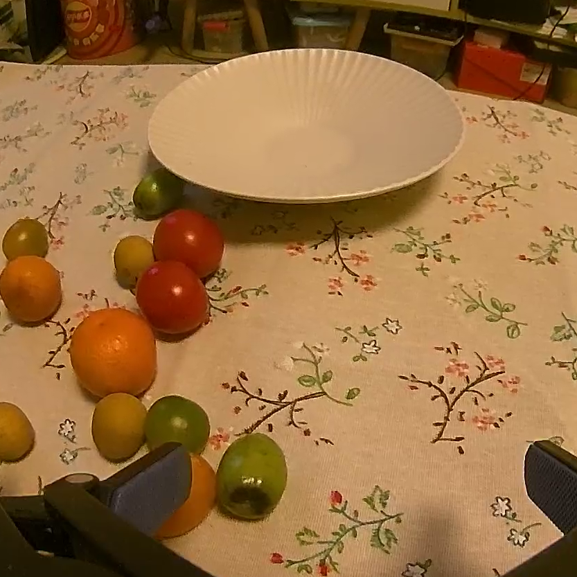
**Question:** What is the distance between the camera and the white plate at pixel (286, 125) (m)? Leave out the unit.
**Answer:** 0.365

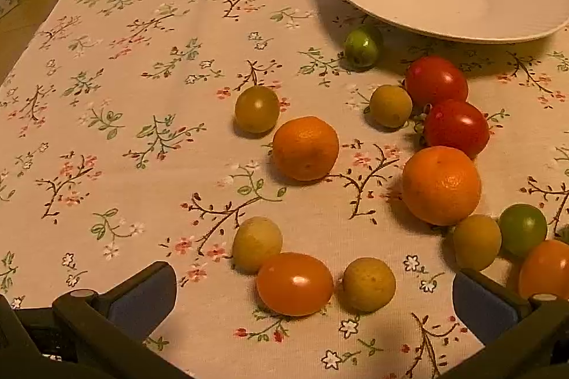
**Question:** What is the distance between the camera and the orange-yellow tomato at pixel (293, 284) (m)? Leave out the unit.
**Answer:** 0.192

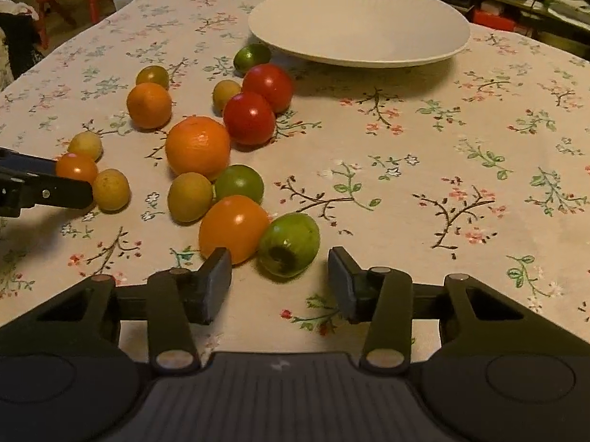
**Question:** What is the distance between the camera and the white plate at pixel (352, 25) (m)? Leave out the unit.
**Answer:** 0.357

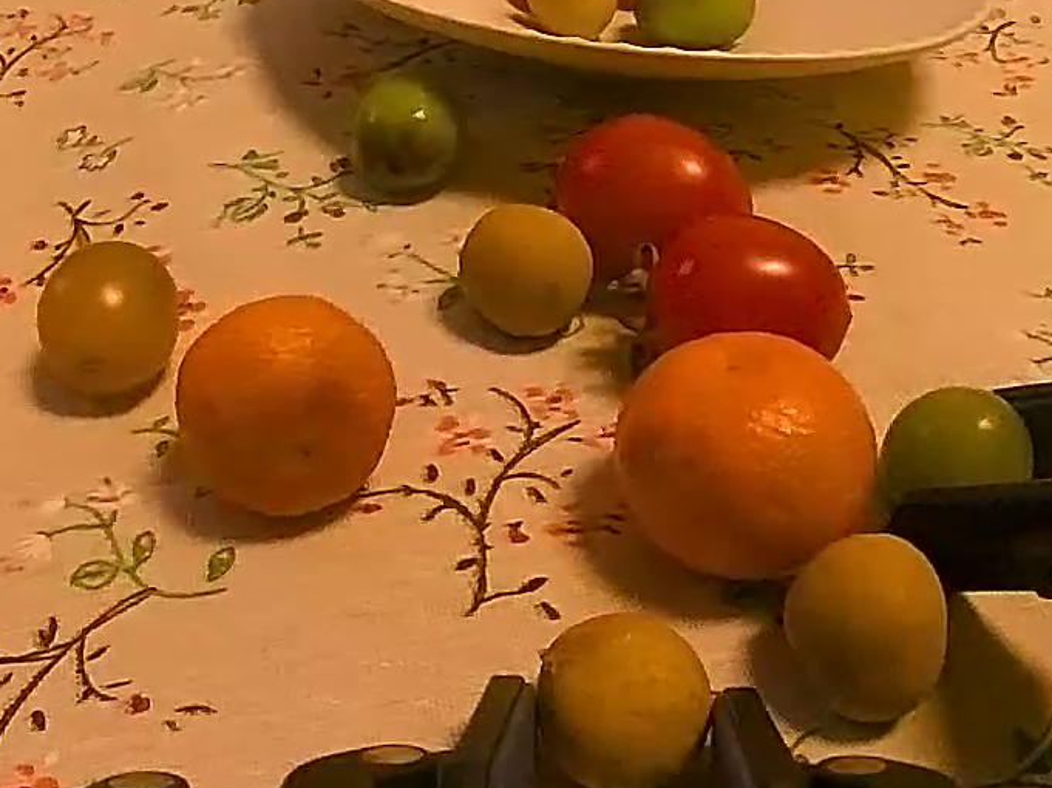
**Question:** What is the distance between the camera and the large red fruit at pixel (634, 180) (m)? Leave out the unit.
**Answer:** 0.228

